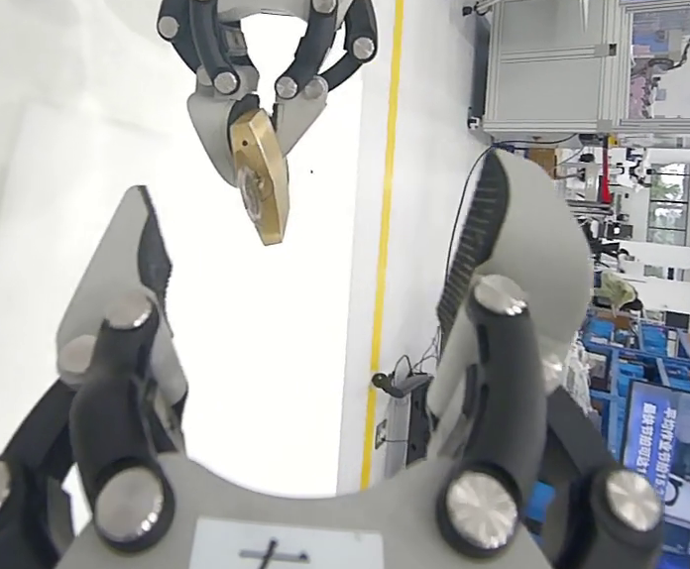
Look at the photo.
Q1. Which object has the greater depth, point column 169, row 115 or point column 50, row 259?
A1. Point column 169, row 115

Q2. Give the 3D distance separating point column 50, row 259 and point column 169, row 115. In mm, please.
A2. 132mm

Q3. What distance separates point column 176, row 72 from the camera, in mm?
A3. 319mm

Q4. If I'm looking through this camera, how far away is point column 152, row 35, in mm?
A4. 294mm

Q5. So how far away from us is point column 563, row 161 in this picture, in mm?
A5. 4110mm

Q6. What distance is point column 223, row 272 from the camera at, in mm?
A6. 407mm

